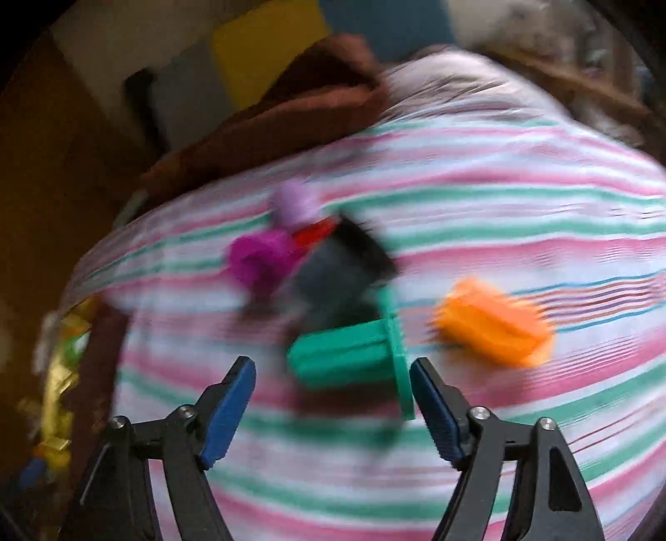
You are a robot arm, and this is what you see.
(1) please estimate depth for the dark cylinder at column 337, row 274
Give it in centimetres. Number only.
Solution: 13.7
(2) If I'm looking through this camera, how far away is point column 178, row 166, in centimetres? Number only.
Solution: 36.9
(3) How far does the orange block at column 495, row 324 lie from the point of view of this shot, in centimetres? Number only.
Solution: 11.7
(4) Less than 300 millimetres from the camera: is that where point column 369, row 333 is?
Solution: yes
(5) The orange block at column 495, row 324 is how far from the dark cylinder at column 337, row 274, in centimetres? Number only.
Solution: 9.1
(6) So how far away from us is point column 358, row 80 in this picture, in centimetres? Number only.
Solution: 24.0
